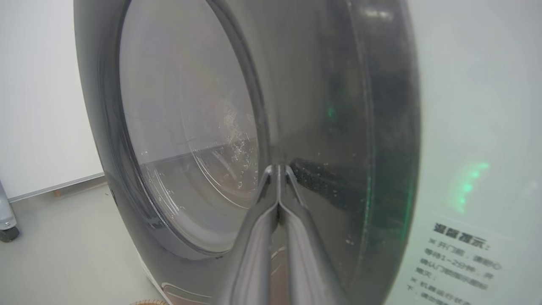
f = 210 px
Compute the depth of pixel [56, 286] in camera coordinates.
503mm

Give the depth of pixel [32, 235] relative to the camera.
650mm

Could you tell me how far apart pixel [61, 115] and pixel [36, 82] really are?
129mm

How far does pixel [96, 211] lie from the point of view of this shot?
796mm

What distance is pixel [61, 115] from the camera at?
764mm

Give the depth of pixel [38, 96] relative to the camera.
701mm

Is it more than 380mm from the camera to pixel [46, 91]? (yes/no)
Yes

